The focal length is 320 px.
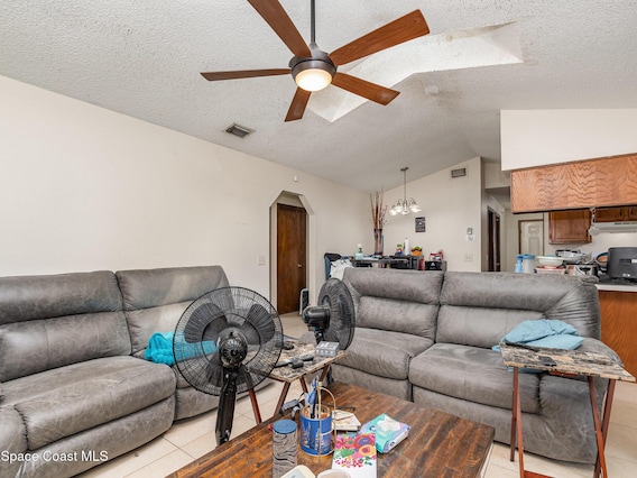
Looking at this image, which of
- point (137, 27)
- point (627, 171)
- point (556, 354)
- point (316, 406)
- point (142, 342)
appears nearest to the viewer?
point (316, 406)

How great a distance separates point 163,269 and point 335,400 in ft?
6.54

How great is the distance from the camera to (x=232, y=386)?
1.38m

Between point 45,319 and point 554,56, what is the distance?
401cm

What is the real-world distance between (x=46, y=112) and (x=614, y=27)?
3936 millimetres

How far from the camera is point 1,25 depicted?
6.09 ft

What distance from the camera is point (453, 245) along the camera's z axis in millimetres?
5897

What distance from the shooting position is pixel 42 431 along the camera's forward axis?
1490mm

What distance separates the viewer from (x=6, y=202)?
7.36 feet

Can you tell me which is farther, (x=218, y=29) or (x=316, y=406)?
(x=218, y=29)

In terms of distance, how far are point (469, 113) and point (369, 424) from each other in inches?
144

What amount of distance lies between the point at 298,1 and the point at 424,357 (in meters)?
2.54

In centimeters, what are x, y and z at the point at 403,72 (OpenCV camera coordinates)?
(79, -155, 295)

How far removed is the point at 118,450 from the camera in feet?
5.83

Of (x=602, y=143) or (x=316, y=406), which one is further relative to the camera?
(x=602, y=143)

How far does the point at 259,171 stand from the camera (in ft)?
13.7

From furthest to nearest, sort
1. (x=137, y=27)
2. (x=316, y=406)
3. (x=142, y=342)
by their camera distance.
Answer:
(x=142, y=342), (x=137, y=27), (x=316, y=406)

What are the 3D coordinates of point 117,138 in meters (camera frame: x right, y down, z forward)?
(-1.82, -0.90, 2.82)

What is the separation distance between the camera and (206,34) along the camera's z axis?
212 centimetres

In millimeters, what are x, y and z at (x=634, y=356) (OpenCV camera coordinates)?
(2880, 1072, 2929)

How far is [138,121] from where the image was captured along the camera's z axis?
117 inches

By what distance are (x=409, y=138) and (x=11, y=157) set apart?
418cm

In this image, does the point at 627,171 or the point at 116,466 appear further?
the point at 627,171
